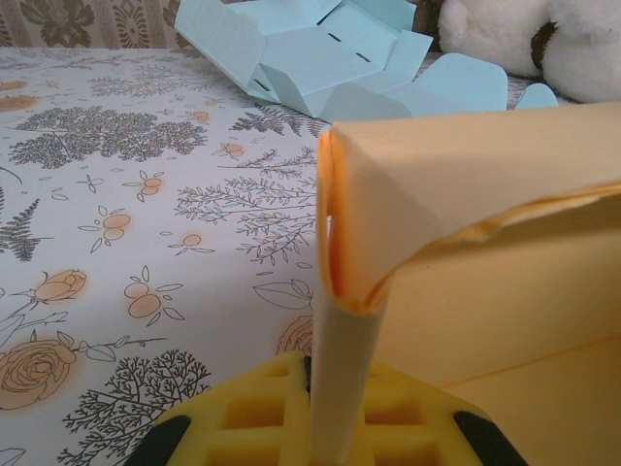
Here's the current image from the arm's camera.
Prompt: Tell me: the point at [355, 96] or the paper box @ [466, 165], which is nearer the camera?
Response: paper box @ [466, 165]

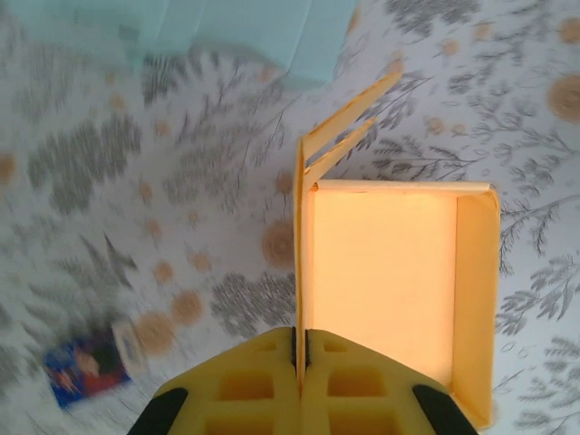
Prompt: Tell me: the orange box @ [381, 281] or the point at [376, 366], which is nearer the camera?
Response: point at [376, 366]

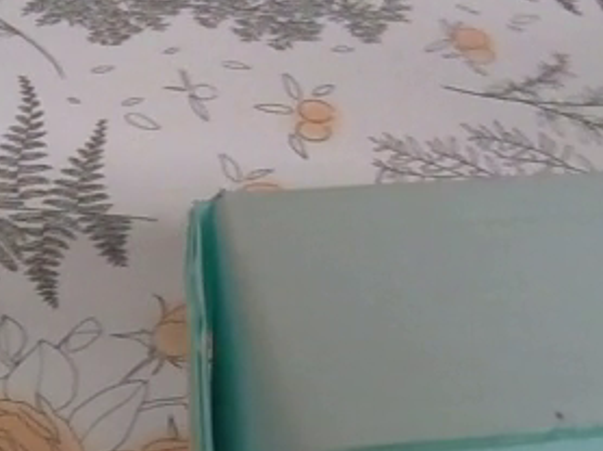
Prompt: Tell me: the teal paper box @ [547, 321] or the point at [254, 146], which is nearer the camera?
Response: teal paper box @ [547, 321]

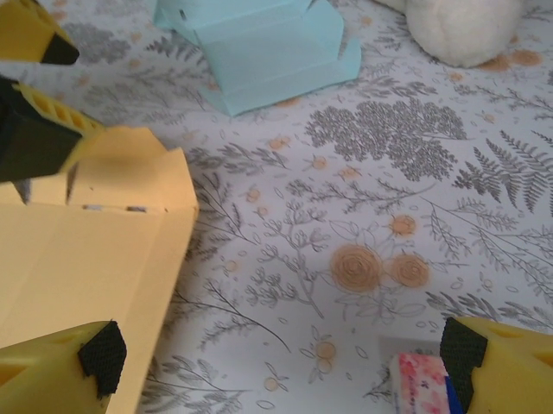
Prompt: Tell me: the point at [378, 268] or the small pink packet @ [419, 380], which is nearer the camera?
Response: small pink packet @ [419, 380]

